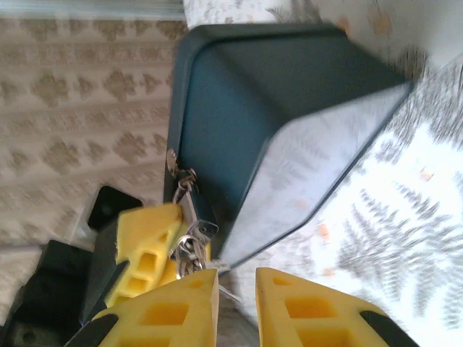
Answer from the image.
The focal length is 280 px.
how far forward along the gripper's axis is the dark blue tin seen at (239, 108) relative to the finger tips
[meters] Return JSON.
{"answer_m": 0.053}
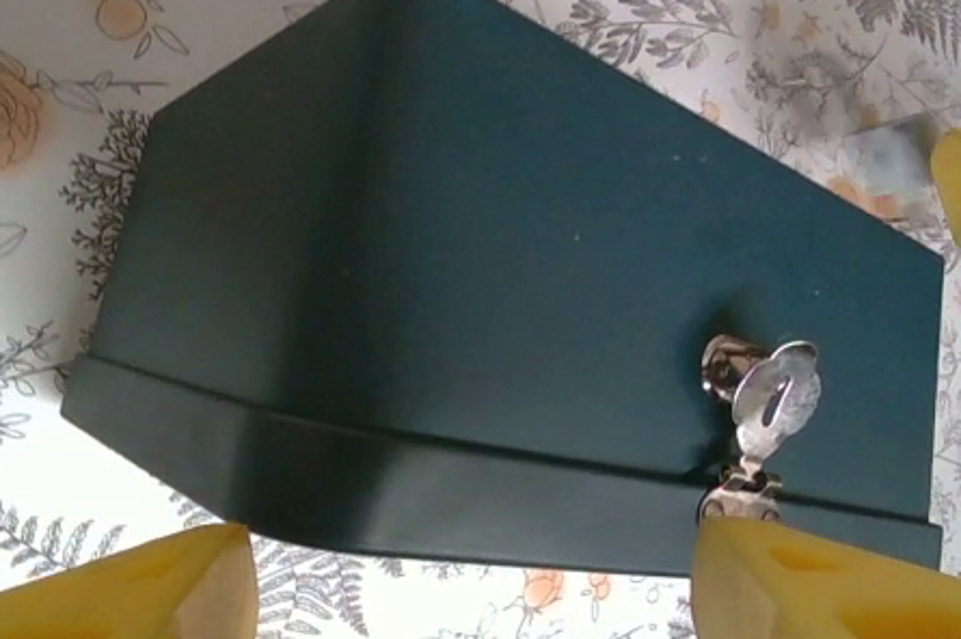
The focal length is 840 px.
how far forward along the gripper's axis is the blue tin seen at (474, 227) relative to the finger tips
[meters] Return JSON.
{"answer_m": 0.038}
